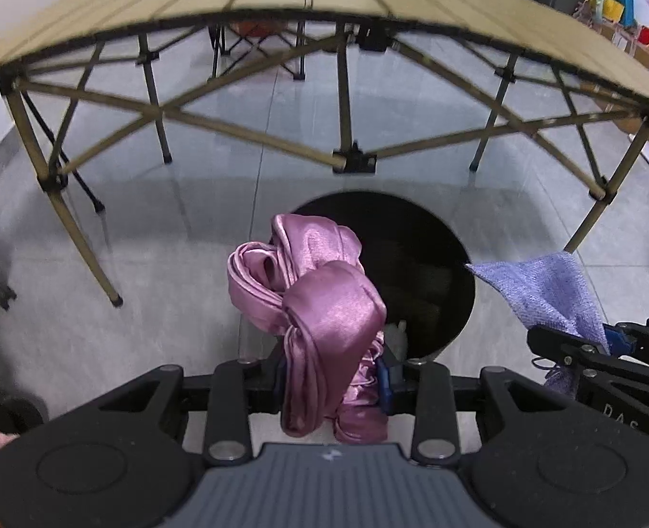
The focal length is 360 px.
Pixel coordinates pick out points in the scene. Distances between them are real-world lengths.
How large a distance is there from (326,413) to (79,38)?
1.029 ft

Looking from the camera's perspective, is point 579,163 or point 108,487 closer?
point 108,487

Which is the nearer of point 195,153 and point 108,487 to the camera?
point 108,487

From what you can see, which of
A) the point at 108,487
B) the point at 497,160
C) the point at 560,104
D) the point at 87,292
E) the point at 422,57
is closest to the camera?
the point at 108,487

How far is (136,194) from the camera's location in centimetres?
77.9

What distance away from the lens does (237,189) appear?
80.2 centimetres

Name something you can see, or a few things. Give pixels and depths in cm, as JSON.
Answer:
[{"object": "table", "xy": [96, 44], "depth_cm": 20.0}, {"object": "bin", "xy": [423, 273], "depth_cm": 45.6}, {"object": "pink satin", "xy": [321, 302], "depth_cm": 12.0}]

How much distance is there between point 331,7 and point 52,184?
1.308 feet

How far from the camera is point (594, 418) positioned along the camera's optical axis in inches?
2.23

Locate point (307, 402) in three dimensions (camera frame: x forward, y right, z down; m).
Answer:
(0.114, -0.006, 0.046)

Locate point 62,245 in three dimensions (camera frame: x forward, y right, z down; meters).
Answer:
(0.675, -0.616, -0.041)

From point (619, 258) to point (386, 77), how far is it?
1035 millimetres

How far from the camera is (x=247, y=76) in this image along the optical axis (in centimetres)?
30.2

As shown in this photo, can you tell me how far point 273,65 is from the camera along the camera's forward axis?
0.294m

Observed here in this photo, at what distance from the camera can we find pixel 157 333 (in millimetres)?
580

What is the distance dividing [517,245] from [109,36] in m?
0.850

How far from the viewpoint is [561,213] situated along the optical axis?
2.784 feet

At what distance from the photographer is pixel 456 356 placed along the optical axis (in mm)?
591
